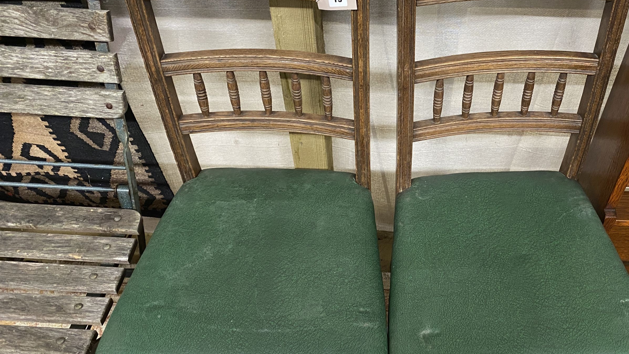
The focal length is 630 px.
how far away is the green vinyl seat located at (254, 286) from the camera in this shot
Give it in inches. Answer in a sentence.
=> From where the picture was taken, the green vinyl seat located at (254, 286) is about 40.2 inches away.
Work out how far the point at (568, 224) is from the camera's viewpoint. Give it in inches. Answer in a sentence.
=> The point at (568, 224) is at a depth of 43.7 inches.
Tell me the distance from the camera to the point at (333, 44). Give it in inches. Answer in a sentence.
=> Measured from the camera, the point at (333, 44) is 47.2 inches away.
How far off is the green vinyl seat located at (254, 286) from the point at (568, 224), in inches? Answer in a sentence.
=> Measured in 3D, the distance from the point at (568, 224) to the green vinyl seat located at (254, 286) is 21.5 inches.
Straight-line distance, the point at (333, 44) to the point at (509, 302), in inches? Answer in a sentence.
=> Measured point to point, the point at (333, 44) and the point at (509, 302) are 22.8 inches apart.
